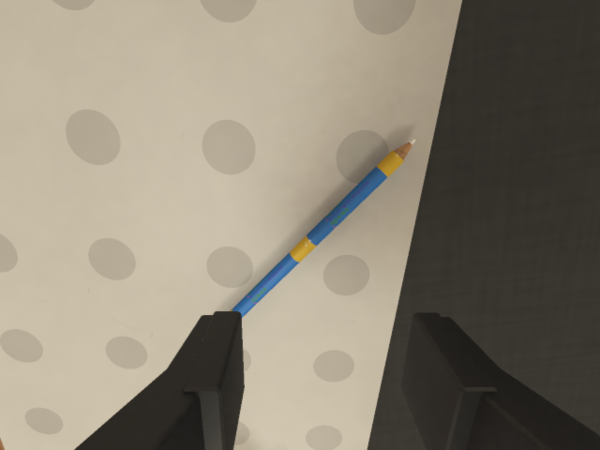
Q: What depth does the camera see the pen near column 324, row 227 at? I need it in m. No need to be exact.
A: Somewhere near 0.14 metres.
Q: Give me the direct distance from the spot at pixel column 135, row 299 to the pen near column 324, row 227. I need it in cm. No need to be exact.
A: My estimate is 11 centimetres.
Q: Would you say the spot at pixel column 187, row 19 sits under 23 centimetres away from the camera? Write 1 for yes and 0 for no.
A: 1
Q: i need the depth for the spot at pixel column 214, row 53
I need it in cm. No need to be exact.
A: Depth: 12 centimetres.
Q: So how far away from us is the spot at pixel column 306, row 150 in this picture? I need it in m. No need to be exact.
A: Roughly 0.14 metres.
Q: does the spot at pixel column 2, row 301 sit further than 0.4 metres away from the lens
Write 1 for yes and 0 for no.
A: 0
